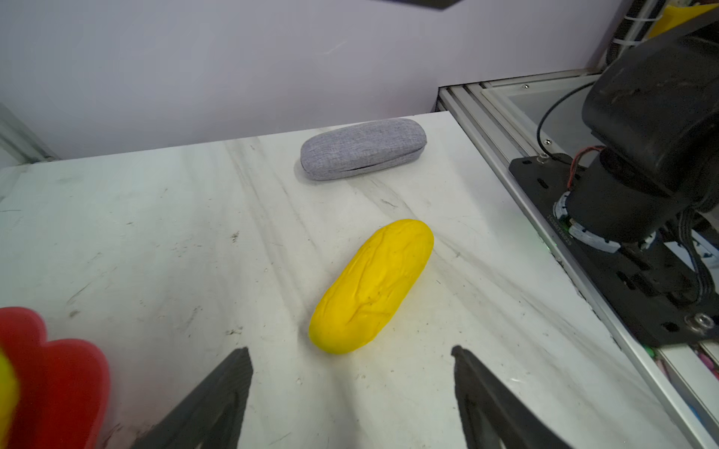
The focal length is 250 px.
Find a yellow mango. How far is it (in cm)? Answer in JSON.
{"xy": [358, 306], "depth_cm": 16.6}
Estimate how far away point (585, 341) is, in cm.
18.1
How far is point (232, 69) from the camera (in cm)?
39.4
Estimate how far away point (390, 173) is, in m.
0.31
